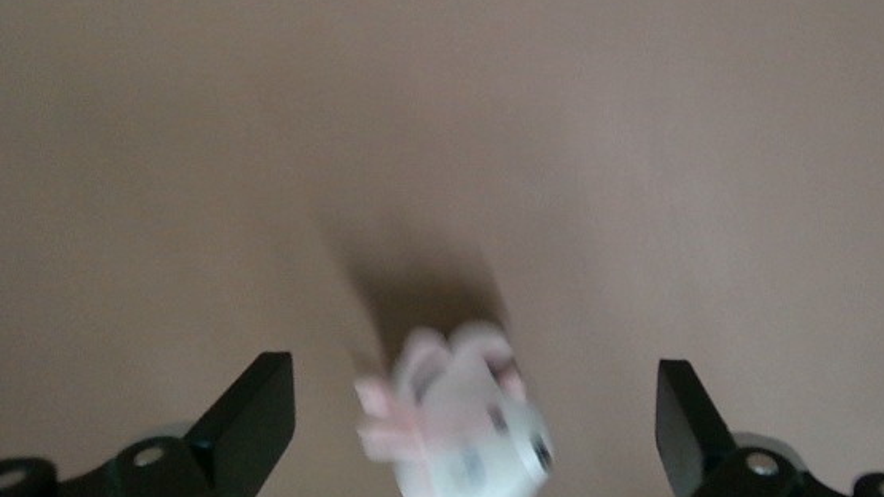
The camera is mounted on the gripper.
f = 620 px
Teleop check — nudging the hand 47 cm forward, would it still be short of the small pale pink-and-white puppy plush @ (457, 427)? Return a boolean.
False

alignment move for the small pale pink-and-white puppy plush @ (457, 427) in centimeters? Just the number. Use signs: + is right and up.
(-3.2, -15.8)

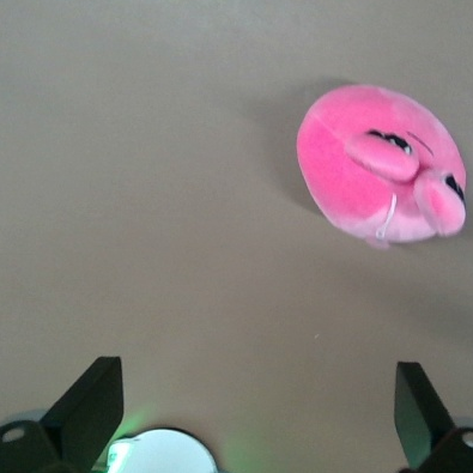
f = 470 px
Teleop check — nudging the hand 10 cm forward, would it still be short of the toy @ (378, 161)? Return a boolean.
True

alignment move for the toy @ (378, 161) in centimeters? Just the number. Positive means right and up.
(8.2, 8.6)

